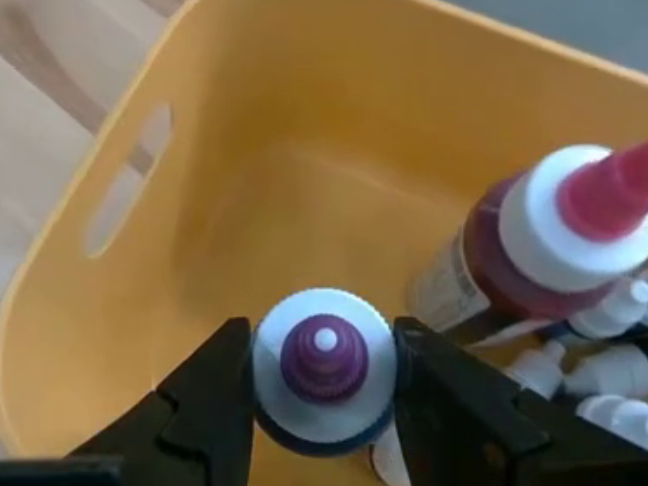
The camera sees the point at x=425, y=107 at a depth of 18 cm.
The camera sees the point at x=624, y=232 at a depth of 11 cm.
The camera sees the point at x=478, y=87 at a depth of 17 cm.
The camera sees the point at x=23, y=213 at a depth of 21 cm.
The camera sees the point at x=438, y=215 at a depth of 21 cm.
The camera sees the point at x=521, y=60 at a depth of 15 cm.
